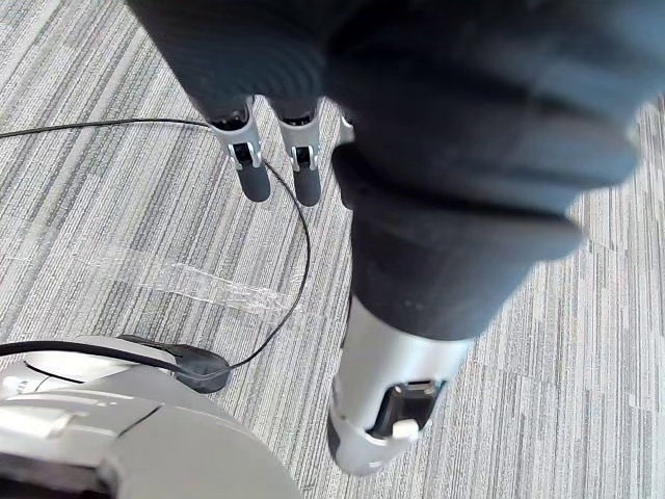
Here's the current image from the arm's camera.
Depth-wise, point 361,262 or point 619,356: which comes first?
=> point 361,262
Along the viewing direction, how far away is point 462,349 in inches? Digits only.
=> 2.9
In terms of distance to the camera, which is greater: point 74,252 or point 631,109?
=> point 74,252
